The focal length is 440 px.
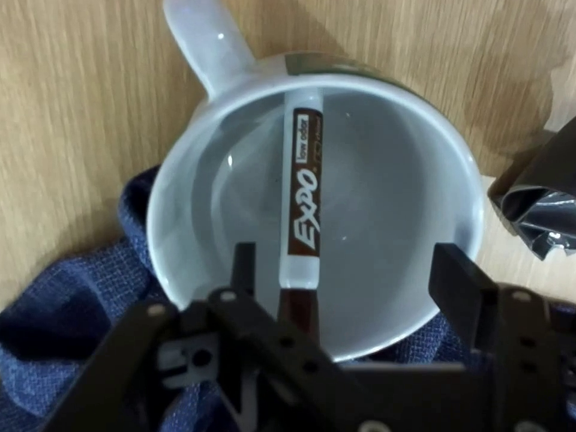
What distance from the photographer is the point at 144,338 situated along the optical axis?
10.1 cm

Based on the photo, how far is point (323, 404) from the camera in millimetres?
75

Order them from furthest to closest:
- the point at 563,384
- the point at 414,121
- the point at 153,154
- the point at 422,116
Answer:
the point at 153,154
the point at 414,121
the point at 422,116
the point at 563,384

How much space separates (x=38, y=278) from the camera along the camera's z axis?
0.252 metres

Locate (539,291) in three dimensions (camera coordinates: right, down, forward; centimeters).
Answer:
(16.2, 4.9, 29.4)

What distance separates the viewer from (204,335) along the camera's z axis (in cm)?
11.3

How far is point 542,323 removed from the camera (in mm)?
109

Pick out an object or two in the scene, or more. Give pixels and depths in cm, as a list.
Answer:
- mug cup (378,198): 21.0 cm

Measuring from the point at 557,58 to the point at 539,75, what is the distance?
1.0 centimetres

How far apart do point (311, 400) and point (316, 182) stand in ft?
0.373

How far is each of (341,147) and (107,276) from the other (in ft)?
0.464

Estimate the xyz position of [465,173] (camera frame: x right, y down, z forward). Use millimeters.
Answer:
(58, -14, 149)

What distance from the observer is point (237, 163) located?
0.221 metres

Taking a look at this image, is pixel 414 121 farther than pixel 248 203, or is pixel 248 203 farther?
pixel 248 203

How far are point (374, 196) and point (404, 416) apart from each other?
139 mm

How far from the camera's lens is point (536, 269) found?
0.936 ft

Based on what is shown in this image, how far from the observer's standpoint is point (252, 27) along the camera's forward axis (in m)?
0.203
